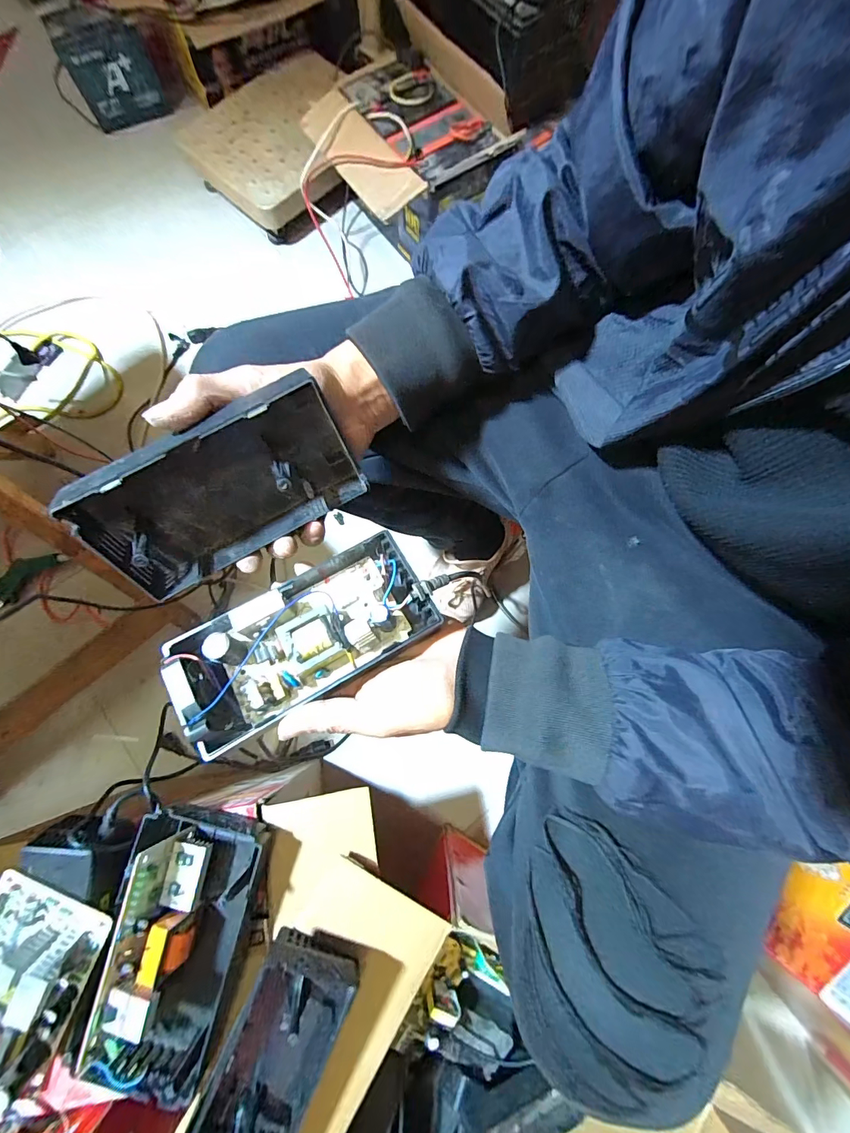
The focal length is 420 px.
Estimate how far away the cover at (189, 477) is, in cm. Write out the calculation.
Opposite edges: (95, 551), (338, 428)
Physical size ≈ 17.5 cm
Size in the image = sqrt((338 - 95)^2 + (551 - 428)^2) = 272 px
Depth = focal length * physical size / size in the image = 420 * 17.5 / 272 = 27.0 cm
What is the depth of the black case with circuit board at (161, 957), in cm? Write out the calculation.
Opposite edges: (214, 810), (136, 1098)
Physical size ≈ 28.6 cm
Size in the image = sqrt((214 - 136)^2 + (1098 - 810)^2) = 298 px
Depth = focal length * physical size / size in the image = 420 * 28.6 / 298 = 40.3 cm
